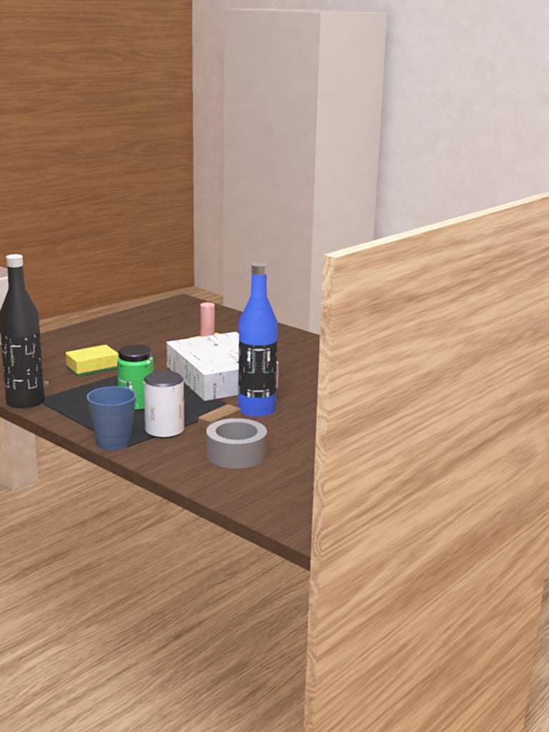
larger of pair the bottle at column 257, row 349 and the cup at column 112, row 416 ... bottle
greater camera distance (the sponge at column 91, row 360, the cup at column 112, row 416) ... sponge
